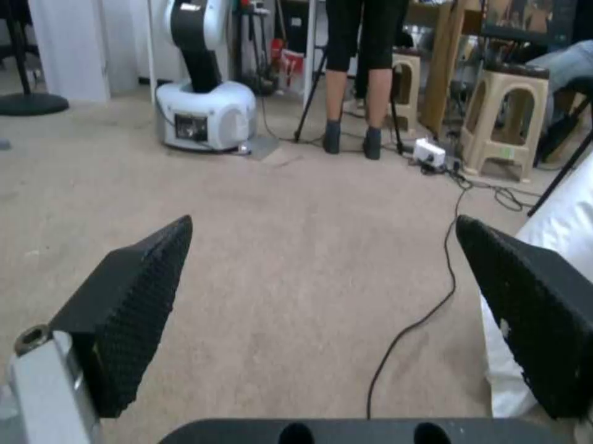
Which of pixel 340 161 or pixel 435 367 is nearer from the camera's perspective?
pixel 435 367

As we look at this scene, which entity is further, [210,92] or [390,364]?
[210,92]

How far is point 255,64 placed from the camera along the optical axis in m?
2.599

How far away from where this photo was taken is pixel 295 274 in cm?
89.6

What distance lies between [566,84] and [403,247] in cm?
145.6

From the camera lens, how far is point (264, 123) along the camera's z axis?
1.999 meters

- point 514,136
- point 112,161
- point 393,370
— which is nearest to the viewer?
point 393,370

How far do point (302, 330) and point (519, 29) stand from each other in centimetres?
155.9

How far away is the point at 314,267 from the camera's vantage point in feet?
3.031

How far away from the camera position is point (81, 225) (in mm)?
977

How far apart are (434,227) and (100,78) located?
6.836 feet

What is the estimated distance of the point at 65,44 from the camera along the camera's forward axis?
1.820m

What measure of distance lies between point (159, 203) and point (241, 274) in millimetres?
463

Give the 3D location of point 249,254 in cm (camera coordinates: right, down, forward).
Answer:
(-15.3, 8.0, 94.8)

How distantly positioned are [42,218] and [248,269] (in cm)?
71.5

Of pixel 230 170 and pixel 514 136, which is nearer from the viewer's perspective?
pixel 230 170

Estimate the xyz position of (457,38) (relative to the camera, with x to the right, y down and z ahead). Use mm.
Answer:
(1118, -959, 2099)

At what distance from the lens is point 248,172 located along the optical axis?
4.627ft

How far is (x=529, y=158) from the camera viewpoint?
1.690 meters

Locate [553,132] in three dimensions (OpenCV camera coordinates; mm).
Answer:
(1695, -439, 1980)

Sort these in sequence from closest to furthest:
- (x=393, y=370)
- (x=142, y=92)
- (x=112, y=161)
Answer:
1. (x=393, y=370)
2. (x=112, y=161)
3. (x=142, y=92)

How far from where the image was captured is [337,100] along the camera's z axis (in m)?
1.647

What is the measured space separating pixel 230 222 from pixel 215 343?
17.34 inches
